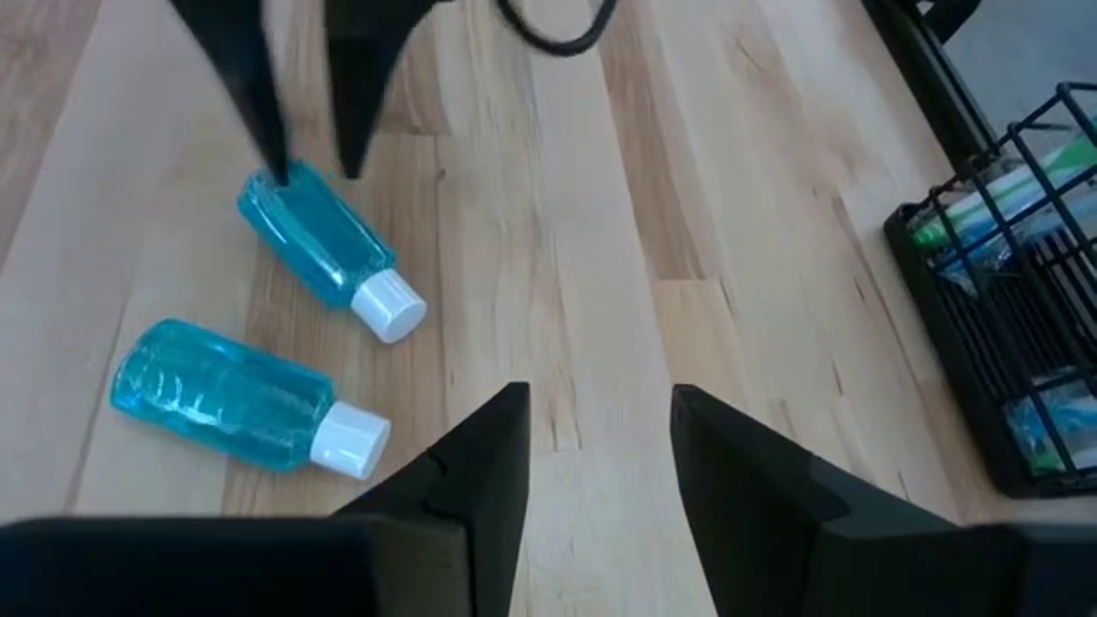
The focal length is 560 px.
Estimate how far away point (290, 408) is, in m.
0.188
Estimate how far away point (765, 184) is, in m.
0.313
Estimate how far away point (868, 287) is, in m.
0.294
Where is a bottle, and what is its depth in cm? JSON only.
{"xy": [199, 384], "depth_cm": 18.7}
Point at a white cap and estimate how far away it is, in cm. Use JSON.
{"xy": [352, 434], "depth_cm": 18.8}
